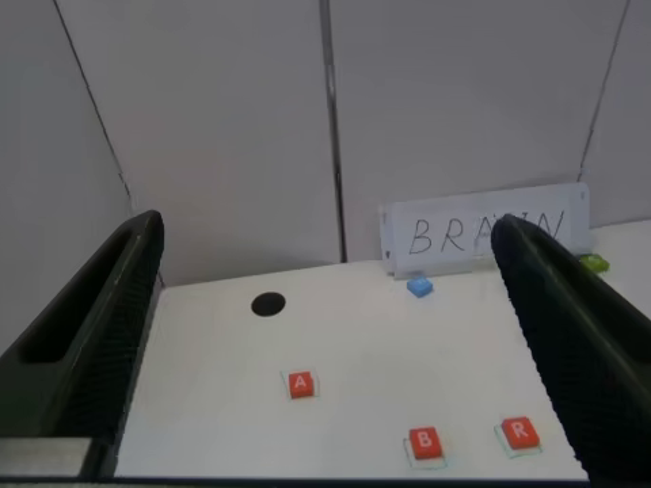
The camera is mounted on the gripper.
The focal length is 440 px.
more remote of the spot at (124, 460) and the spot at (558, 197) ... The spot at (558, 197)
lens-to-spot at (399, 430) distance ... 54.5 centimetres
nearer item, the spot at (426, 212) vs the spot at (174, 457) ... The spot at (174, 457)
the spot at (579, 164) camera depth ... 75.8 centimetres
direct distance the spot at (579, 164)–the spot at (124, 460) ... 81.8 centimetres
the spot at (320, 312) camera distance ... 71.6 centimetres
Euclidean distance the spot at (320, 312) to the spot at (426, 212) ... 24.5 centimetres
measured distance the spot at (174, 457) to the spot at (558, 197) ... 70.6 centimetres
